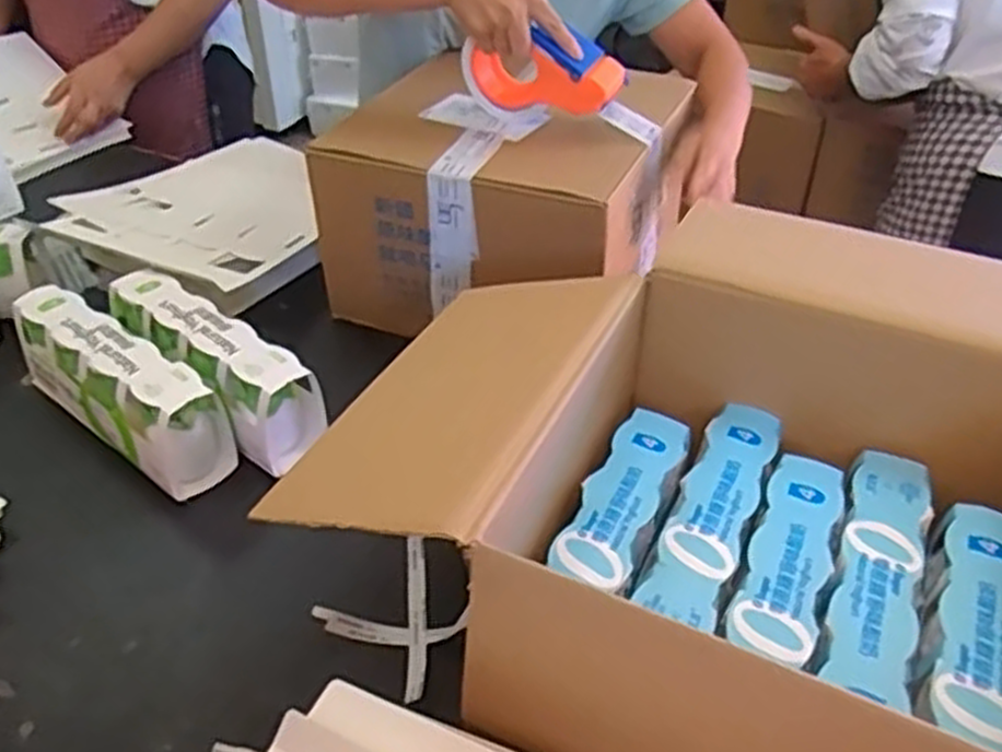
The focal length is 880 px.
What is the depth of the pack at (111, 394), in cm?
83.6
